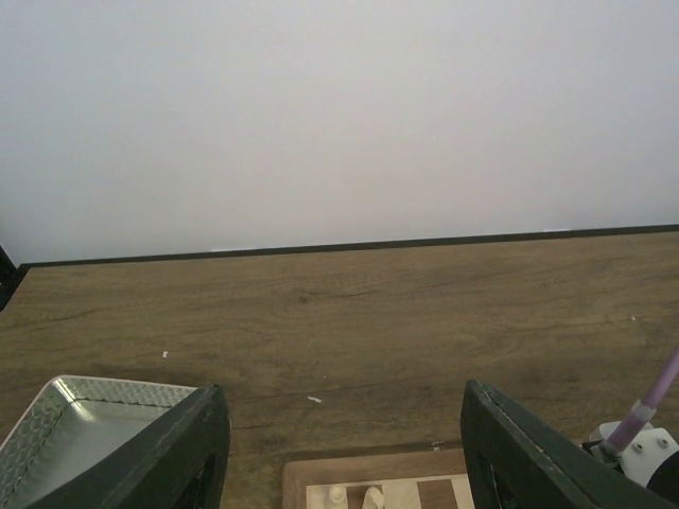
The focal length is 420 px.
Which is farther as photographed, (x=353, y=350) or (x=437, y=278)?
(x=437, y=278)

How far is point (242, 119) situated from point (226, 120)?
1.9 cm

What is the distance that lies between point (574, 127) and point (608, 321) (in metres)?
0.27

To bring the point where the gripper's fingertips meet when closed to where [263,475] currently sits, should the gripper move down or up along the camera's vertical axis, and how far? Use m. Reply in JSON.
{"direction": "down", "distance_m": 0.167}

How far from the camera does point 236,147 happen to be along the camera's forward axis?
1.762 ft

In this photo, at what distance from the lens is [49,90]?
46.3cm

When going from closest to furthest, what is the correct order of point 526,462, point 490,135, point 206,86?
point 526,462
point 206,86
point 490,135

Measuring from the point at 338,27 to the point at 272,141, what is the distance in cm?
15.9

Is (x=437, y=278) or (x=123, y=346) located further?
(x=437, y=278)

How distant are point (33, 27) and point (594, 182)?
76.0 cm

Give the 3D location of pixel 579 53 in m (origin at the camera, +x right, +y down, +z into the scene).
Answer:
(0.294, -0.255, 0.512)

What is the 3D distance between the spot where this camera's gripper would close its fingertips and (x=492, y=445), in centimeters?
3.3

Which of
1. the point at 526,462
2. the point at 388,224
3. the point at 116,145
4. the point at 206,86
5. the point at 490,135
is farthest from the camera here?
the point at 388,224

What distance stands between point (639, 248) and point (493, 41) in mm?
408

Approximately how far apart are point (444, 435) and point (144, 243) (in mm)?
489

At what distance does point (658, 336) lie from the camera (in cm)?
51.7

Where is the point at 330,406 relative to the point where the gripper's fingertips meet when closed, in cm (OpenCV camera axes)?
(-1.5, 12.2, 34.1)

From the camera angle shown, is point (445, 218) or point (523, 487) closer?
point (523, 487)

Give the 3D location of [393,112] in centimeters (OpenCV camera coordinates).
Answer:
(6.3, -18.6, 53.2)

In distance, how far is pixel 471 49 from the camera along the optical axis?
492 mm

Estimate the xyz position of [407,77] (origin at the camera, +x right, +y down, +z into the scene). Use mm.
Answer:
(78, -220, 505)

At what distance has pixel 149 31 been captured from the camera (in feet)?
1.43

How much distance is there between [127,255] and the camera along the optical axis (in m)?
0.63

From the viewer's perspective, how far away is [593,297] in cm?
56.7

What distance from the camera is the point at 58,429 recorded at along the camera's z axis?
403mm

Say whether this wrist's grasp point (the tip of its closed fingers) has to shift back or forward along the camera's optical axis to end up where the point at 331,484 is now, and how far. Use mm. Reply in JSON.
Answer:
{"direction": "forward", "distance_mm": 260}

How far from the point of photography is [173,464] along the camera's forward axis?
0.07 meters
